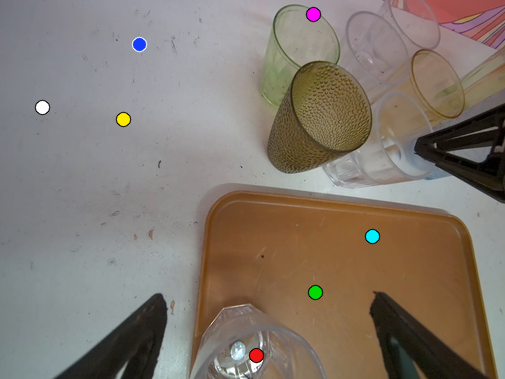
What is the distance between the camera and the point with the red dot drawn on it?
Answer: 19.8 centimeters
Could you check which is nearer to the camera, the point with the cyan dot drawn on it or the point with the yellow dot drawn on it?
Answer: the point with the yellow dot drawn on it
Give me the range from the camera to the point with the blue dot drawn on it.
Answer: 24.1 centimeters
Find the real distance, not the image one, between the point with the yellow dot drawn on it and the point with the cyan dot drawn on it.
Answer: 30.9 centimeters
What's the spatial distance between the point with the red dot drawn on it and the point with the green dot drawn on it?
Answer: 8.0 centimeters
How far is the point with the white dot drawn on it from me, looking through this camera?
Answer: 20.6 centimeters
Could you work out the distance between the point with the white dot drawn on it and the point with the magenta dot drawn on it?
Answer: 27.1 centimeters
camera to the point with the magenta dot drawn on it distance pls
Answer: 21.1 centimeters
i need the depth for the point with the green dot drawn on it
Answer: 22.6 centimeters
